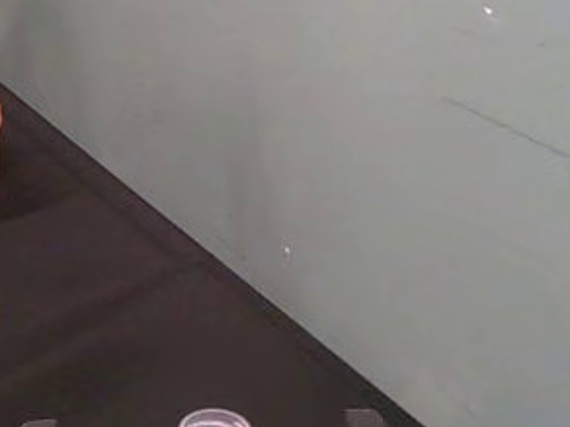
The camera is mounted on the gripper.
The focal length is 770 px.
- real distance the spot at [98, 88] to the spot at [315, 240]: 399 mm
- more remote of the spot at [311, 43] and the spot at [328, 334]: The spot at [328, 334]
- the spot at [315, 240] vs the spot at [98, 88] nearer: The spot at [315, 240]
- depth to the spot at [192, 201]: 993 mm
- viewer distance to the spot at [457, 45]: 677 mm
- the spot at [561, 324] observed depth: 704 mm
